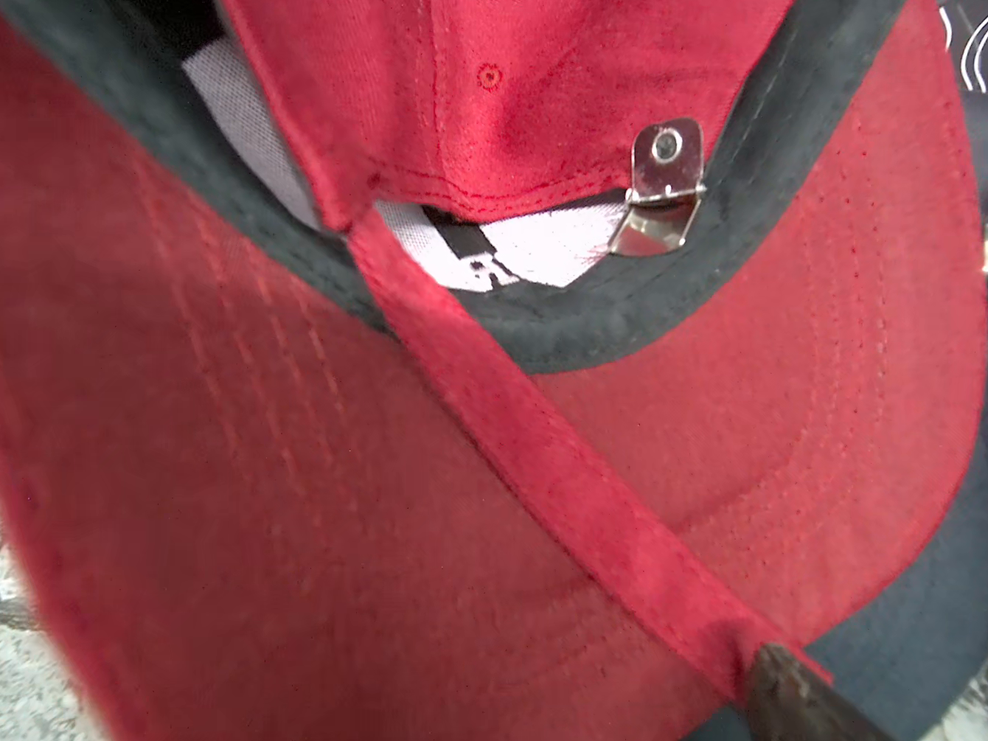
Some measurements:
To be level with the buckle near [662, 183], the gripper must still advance 52 mm.
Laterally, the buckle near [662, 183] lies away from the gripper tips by 32 mm right.
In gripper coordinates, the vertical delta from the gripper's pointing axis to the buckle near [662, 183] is 78 mm up.
